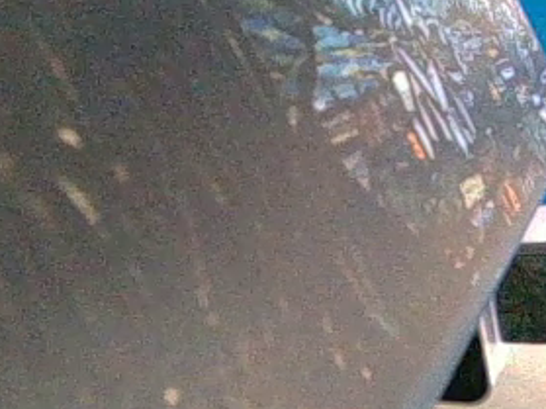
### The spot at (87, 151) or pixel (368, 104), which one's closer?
The spot at (87, 151)

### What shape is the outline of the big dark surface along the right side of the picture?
Its right side bulges outward to a blunt corner, with long slanting edges above and below it.

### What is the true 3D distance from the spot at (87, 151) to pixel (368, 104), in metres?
About 0.033 metres

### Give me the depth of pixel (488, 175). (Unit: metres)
About 0.089 metres

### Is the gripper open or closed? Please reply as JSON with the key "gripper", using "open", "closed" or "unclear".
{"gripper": "unclear"}

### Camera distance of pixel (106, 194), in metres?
About 0.048 metres

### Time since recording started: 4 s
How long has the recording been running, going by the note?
4 seconds

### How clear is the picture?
Blurry and grainy

